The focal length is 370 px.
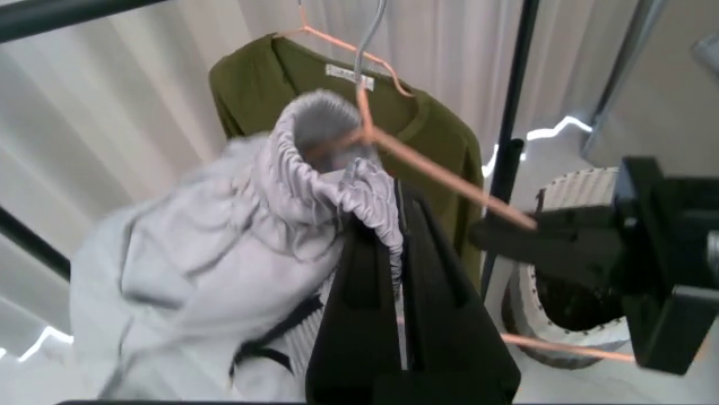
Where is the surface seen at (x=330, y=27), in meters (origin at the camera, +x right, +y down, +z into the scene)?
(-0.082, -0.497, 1.046)

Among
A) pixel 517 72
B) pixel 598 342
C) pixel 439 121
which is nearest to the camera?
pixel 439 121

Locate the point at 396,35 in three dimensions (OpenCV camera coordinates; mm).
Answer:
(114, -517, 1141)

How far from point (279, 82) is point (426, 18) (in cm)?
84.4

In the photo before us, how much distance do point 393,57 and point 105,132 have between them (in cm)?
88.3

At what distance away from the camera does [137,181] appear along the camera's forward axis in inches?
45.80

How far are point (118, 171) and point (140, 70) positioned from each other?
0.35 m

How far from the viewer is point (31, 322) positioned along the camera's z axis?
4.253 ft

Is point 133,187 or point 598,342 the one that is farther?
point 133,187

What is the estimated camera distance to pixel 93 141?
1.03m

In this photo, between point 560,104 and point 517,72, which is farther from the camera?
point 560,104

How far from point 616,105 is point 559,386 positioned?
1.02 meters

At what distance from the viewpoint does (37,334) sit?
4.378 ft

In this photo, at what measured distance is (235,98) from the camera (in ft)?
1.75

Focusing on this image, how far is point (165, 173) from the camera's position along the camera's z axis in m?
1.17

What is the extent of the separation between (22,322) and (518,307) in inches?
64.96

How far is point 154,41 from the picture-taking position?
916 mm

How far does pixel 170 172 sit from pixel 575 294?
1.35 metres

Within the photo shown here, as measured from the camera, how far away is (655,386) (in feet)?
3.37

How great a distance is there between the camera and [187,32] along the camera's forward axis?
929 mm

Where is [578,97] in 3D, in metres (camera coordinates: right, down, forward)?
(0.929, -0.445, 1.563)

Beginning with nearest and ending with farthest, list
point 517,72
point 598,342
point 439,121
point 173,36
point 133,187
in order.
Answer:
point 439,121 → point 517,72 → point 598,342 → point 173,36 → point 133,187

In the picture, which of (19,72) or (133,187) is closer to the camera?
(19,72)
